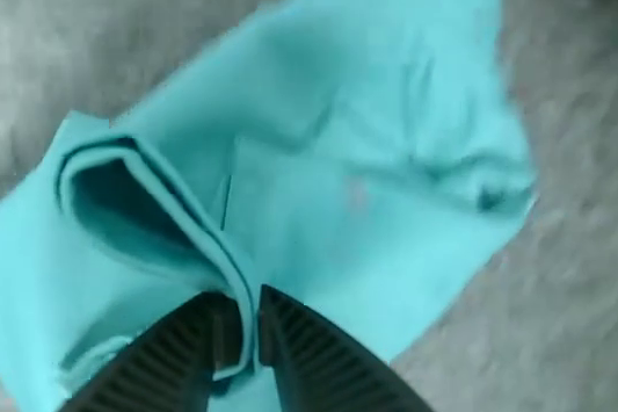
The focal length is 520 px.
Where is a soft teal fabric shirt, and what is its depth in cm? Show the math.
Location: (369, 154)
Edges: (164, 84), (410, 345)
Size in pixels = √((410 − 164)² + (345 − 84)²) = 359 px
True size ≈ 12.0 cm
Distance from the camera = focal length × true size / size in pixels = 520 × 12.0 / 359 = 17.4 cm
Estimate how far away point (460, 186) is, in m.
0.17
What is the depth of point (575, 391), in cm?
20.9
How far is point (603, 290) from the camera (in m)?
0.20
